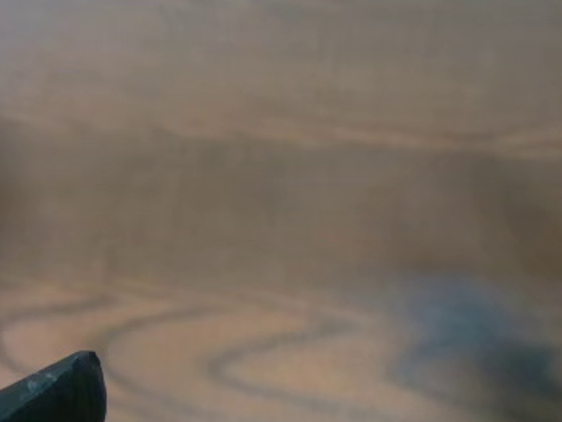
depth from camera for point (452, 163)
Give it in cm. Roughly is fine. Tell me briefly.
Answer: The camera sees point (452, 163) at a depth of 46 cm.
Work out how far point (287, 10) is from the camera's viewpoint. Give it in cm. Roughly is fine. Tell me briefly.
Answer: Point (287, 10) appears at a camera distance of 63 cm.
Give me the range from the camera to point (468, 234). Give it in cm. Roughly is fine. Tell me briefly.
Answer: The z-distance from the camera to point (468, 234) is 42 cm.
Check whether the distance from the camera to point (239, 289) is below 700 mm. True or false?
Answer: True
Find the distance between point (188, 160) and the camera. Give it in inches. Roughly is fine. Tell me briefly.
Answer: Looking through the camera, point (188, 160) is about 21 in away.
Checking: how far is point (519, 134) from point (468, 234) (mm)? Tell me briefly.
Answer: The segment joining point (519, 134) and point (468, 234) has a length of 125 mm.
